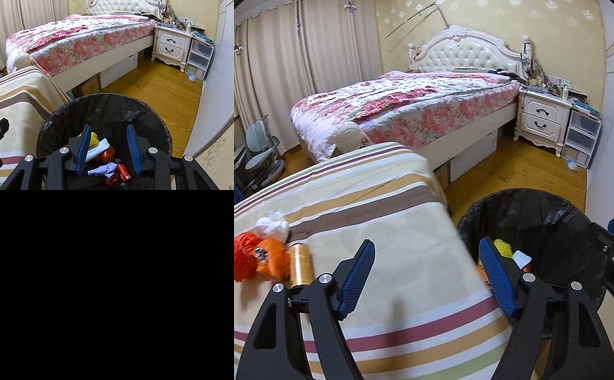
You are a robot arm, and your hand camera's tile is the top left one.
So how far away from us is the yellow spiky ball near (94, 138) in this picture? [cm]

29.4 centimetres.

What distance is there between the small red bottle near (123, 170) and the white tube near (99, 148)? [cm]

8.5 centimetres.

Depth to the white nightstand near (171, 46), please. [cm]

142.7 centimetres.

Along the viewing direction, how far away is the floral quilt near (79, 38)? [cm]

71.1 centimetres.

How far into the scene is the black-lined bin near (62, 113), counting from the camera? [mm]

271 millimetres.

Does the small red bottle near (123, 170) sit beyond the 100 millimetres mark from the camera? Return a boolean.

True

